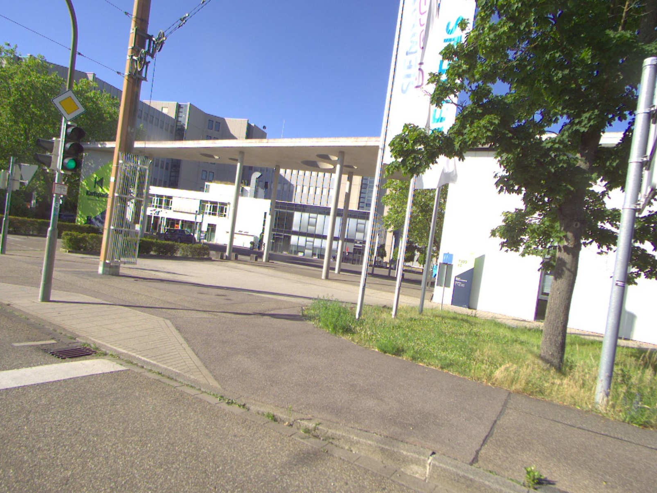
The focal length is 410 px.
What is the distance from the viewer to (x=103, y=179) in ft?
128

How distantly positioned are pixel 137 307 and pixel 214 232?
236 ft

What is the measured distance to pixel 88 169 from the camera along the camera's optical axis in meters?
39.5

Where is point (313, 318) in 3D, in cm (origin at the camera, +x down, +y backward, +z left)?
(149, -865, 33)

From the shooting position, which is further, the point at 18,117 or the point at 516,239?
the point at 18,117

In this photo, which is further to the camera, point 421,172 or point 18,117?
point 18,117

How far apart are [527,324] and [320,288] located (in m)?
9.40

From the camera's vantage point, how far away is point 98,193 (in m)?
39.0

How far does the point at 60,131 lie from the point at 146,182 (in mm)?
34540

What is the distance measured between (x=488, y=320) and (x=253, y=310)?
11.3 metres

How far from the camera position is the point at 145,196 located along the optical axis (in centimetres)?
1197

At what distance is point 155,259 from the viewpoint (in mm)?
23249

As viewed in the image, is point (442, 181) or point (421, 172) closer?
point (421, 172)

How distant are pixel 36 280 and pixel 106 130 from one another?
3435cm

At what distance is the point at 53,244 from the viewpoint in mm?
24692

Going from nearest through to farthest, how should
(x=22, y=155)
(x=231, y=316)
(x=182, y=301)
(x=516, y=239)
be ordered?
(x=231, y=316), (x=182, y=301), (x=516, y=239), (x=22, y=155)

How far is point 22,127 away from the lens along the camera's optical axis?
3694 cm

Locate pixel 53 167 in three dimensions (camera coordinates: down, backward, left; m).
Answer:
(-8.42, -45.06, 30.42)

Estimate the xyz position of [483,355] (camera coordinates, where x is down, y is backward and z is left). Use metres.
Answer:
(2.19, -8.32, -3.20)

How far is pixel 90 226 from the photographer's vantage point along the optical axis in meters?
32.1

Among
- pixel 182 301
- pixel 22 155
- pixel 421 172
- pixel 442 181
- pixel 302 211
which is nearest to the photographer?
pixel 421 172

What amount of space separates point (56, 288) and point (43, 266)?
4.52 m

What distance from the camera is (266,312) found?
9122 millimetres
